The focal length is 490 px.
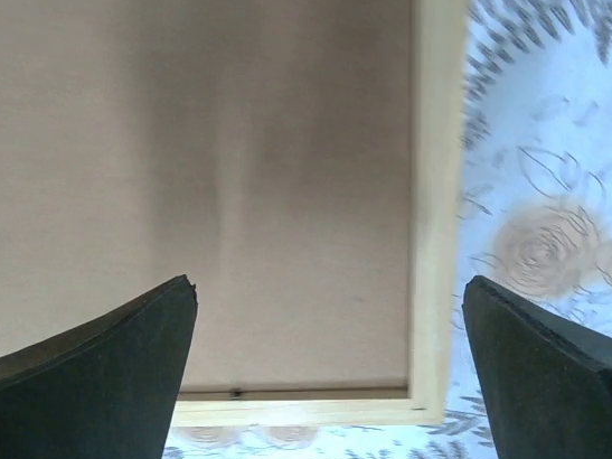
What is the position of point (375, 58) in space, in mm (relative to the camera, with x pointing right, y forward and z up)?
(22, 155, 55)

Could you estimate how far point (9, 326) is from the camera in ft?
0.679

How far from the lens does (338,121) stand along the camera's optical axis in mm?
163

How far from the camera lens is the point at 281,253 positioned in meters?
0.185

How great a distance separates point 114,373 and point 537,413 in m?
0.085

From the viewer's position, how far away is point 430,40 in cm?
14.9

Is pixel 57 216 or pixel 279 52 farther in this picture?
pixel 57 216

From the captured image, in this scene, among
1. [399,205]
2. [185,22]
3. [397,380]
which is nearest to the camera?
[185,22]

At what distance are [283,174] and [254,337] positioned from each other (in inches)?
2.83

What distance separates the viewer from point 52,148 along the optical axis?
0.174 metres

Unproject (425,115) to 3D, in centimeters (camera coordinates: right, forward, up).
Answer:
(4.0, 15.8, 3.7)

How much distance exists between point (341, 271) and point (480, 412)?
102 mm

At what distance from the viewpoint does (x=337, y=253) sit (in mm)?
183

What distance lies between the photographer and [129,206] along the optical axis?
0.180 meters

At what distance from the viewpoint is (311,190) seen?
0.173 metres

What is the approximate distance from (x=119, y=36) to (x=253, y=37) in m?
0.043

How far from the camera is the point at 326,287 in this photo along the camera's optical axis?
0.189 m

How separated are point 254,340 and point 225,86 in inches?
4.01

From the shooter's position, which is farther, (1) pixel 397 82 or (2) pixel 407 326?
(2) pixel 407 326

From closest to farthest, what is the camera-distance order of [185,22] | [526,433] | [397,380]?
[526,433], [185,22], [397,380]

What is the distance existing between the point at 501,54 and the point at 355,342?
12.1 cm

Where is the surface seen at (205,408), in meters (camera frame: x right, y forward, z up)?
(-0.043, 0.212, -0.077)

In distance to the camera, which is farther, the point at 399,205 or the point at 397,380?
the point at 397,380
